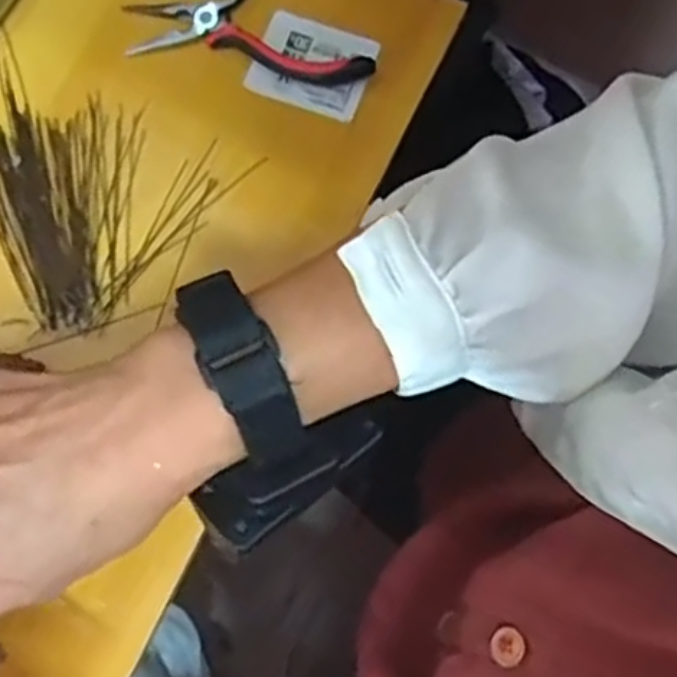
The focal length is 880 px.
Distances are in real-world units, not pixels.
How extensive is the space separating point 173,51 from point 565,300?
0.260m

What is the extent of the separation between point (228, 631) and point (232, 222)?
524 mm

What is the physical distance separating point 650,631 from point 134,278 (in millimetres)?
271

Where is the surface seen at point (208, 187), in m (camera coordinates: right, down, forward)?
(-0.065, -0.075, 0.432)

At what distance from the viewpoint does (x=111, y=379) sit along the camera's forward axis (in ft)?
0.937

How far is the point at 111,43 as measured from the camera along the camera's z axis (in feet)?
1.477

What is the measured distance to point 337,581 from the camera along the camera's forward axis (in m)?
0.857

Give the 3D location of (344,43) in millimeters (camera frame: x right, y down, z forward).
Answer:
(3, -153, 454)

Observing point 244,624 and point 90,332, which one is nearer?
point 90,332

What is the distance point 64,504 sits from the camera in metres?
0.274

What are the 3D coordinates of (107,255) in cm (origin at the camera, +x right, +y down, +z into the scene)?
(-11.3, -4.0, 42.2)

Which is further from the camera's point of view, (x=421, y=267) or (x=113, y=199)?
(x=113, y=199)

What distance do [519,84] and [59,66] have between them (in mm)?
627

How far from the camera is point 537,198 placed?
28.5 cm

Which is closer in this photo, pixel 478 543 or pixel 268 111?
pixel 478 543

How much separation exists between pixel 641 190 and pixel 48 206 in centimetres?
28.2

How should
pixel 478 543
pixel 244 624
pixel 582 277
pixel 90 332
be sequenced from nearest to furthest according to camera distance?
1. pixel 582 277
2. pixel 478 543
3. pixel 90 332
4. pixel 244 624

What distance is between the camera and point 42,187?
0.430 metres

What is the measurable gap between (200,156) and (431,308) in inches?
7.82

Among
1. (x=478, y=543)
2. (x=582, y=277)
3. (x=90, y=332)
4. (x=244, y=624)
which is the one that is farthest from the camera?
(x=244, y=624)

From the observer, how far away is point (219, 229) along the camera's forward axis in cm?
43.1

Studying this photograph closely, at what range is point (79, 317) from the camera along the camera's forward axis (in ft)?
1.363

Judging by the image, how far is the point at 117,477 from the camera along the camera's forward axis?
276 millimetres
